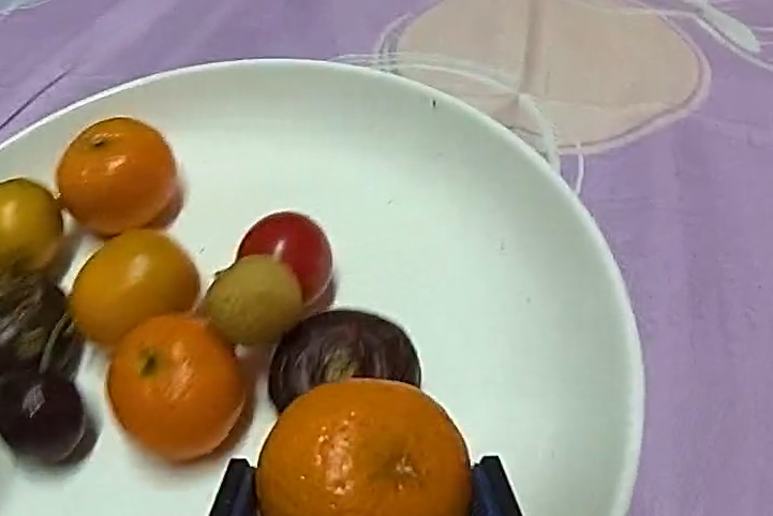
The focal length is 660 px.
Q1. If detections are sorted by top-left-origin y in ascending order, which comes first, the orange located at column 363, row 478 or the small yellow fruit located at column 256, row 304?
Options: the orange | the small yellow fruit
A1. the small yellow fruit

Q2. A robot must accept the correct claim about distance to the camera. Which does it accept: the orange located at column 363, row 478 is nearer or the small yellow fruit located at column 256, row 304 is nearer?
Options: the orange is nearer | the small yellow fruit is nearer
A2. the orange is nearer

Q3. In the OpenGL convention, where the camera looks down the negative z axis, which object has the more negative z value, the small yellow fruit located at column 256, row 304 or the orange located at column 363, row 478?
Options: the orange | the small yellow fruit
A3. the small yellow fruit

